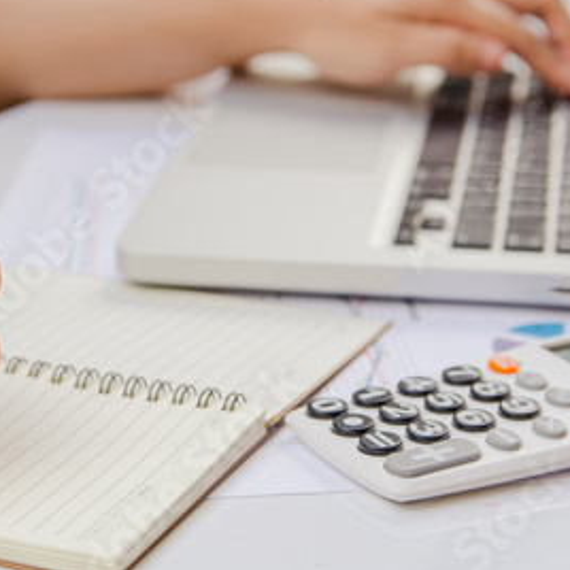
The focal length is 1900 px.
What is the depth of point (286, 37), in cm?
78.9
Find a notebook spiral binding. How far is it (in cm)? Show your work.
Location: (124, 383)
Edge pixels: (5, 364), (243, 403)
Size in the image = sqrt((243 - 5)^2 + (403 - 364)^2) = 241 px
True size: about 6.9 cm
Depth = focal length * true size / size in the image = 1900 * 6.9 / 241 = 54.4 cm
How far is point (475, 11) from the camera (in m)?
0.755
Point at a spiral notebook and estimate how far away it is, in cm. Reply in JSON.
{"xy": [103, 424], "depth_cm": 52.3}
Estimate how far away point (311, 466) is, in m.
0.510
